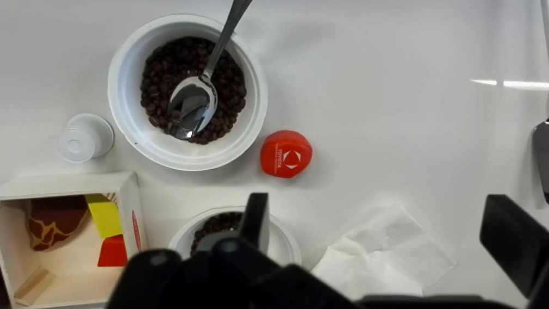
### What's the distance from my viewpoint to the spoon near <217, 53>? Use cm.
39.8 centimeters.

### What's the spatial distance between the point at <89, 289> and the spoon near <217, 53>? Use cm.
31.4 centimeters.

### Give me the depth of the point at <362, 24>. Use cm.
44.9 centimeters.

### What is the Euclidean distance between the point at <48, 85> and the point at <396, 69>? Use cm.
38.9 centimeters.

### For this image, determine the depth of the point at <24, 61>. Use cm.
44.5 centimeters.

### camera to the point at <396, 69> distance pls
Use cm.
46.4 centimeters.

